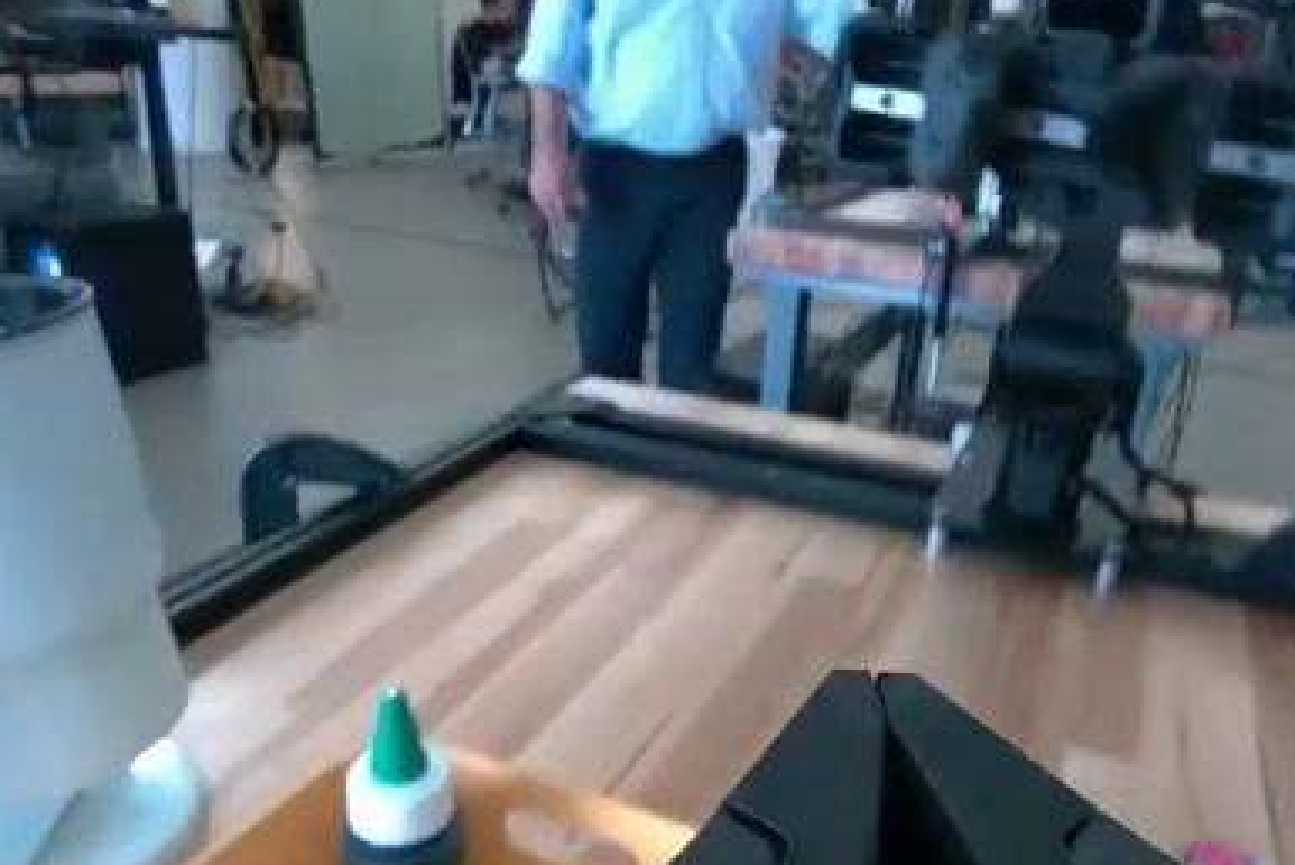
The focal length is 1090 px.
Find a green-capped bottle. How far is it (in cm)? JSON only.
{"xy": [401, 856], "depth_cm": 29.4}
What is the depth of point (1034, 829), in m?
0.072
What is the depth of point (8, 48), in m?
3.179
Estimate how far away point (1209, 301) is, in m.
1.541
